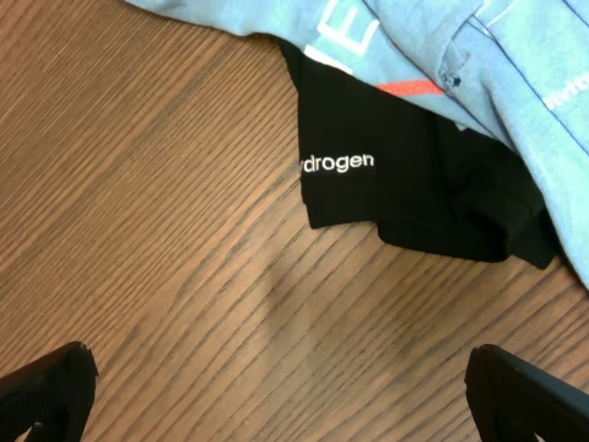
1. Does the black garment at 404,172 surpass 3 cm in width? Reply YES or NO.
YES.
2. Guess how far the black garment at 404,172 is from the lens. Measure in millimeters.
About 215 mm.
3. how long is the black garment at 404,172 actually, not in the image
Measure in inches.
About 6 in.
